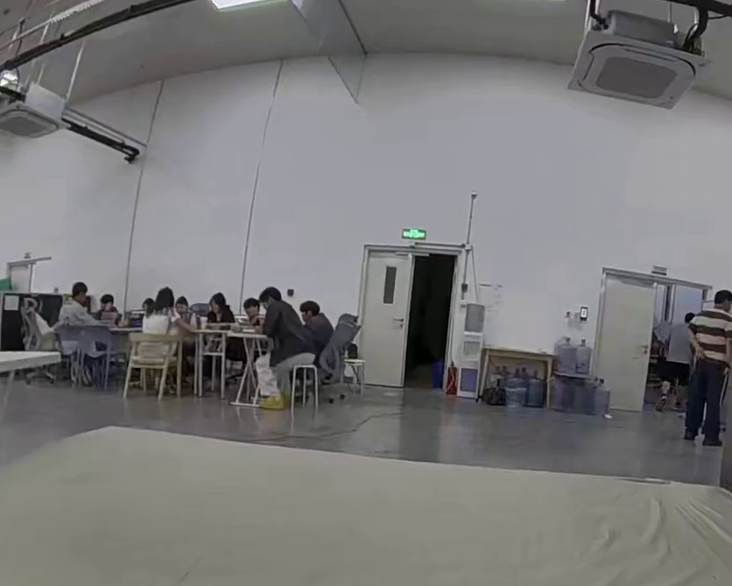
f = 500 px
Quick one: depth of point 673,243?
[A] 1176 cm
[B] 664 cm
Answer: [B]
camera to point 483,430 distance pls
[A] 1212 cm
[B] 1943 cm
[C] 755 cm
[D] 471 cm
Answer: [D]
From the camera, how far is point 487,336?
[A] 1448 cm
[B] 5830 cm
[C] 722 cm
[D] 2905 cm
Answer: [C]
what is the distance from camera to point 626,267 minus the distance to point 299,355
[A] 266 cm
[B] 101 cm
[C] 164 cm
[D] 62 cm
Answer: [C]
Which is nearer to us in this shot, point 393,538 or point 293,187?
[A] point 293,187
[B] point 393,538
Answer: [B]
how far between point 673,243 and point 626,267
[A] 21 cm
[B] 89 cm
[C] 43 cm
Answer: [B]
